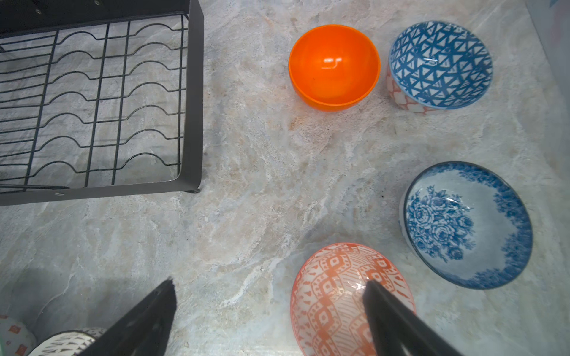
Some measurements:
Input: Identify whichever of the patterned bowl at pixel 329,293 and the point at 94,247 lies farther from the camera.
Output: point at 94,247
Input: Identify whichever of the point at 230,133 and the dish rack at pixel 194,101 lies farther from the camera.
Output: point at 230,133
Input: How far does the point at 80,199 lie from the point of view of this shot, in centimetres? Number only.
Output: 29.1
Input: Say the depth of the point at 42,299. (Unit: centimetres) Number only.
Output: 26.4
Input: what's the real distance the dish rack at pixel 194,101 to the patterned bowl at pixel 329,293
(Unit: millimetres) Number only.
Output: 277
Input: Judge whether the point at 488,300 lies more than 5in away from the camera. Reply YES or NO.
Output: YES
